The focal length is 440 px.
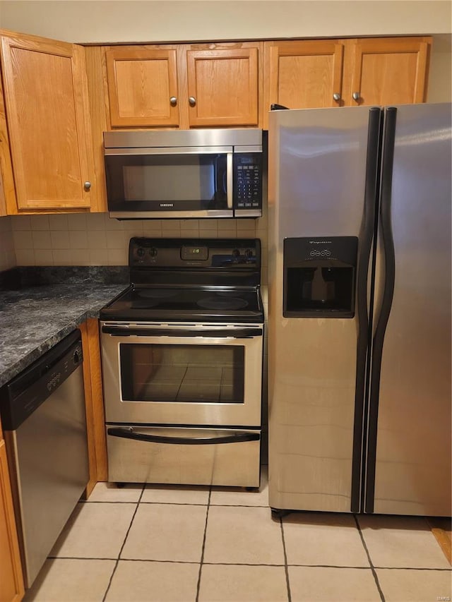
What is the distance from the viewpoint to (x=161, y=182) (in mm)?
2170

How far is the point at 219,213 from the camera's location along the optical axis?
7.13 feet

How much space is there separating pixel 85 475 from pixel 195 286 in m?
1.14

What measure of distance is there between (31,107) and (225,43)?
0.96 meters

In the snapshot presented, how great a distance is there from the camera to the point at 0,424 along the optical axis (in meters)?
1.40

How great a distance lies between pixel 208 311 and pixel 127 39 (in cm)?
136

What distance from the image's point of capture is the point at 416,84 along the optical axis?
6.73 ft

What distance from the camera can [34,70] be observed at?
6.52 ft

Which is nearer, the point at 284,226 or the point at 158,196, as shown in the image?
the point at 284,226

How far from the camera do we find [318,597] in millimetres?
1613

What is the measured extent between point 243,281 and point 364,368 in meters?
0.95

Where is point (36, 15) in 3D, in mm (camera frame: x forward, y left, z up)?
(2098, 914, 1378)

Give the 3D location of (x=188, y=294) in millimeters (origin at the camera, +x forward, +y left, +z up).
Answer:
(2410, 209, 35)

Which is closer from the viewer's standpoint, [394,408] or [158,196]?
[394,408]

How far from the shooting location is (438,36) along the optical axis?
2064mm

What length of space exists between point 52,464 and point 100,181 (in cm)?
135

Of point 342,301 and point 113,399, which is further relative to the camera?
point 113,399

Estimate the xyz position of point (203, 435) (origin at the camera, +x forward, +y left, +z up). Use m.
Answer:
(2.13, 0.11, -0.66)

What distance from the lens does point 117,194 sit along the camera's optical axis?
2197 millimetres

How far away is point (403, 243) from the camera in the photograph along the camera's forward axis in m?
1.67

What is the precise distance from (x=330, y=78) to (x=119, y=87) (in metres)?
1.02
